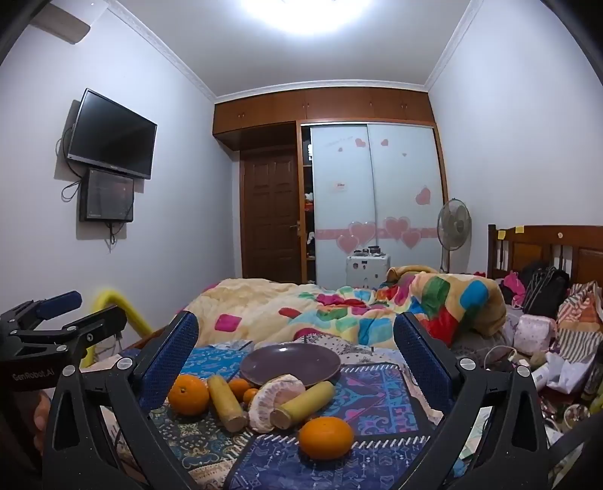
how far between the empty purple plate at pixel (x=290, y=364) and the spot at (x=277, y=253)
Measured point to point, the empty purple plate at pixel (x=290, y=364) and the spot at (x=277, y=253) are 8.4 ft apart.
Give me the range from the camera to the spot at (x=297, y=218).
The depth of the spot at (x=297, y=218) is 9.6 ft.
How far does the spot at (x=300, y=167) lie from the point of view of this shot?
The distance between the camera and the spot at (x=300, y=167) comes out to 7.5 ft.
